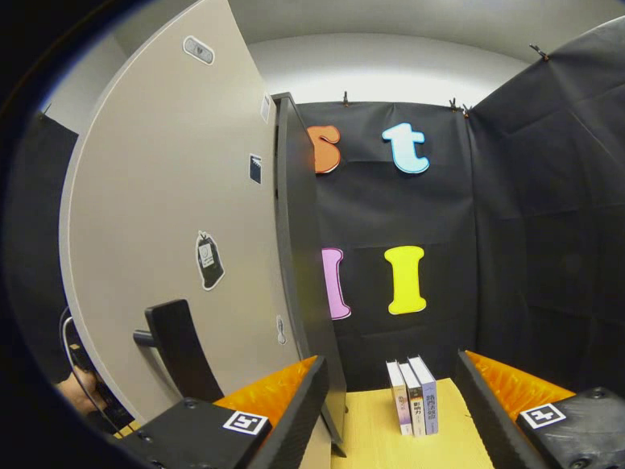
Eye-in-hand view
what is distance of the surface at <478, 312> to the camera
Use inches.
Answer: 35.1
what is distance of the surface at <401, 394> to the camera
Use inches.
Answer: 18.4
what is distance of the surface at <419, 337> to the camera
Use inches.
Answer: 36.1
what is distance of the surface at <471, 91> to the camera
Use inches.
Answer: 40.4
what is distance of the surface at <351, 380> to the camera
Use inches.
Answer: 36.5
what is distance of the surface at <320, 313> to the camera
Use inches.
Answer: 22.4
